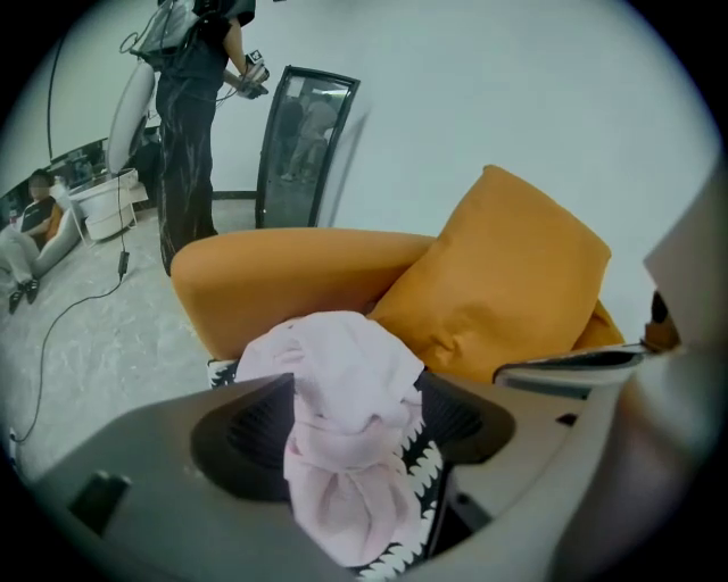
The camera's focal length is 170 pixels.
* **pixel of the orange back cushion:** column 501, row 285
